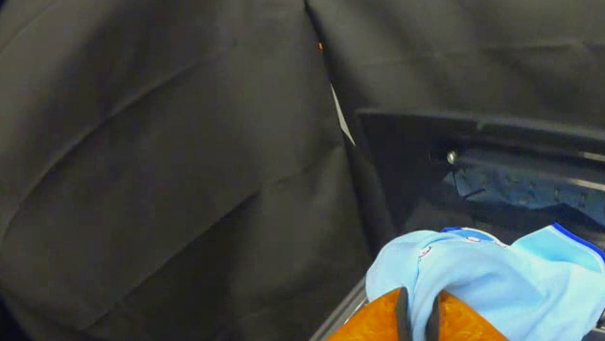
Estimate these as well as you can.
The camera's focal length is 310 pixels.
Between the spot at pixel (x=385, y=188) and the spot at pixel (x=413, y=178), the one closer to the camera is the spot at pixel (x=413, y=178).
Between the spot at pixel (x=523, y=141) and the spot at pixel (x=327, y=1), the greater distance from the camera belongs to the spot at pixel (x=327, y=1).
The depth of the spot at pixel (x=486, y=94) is 60.7 centimetres.
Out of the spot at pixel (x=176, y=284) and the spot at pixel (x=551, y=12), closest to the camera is the spot at pixel (x=551, y=12).
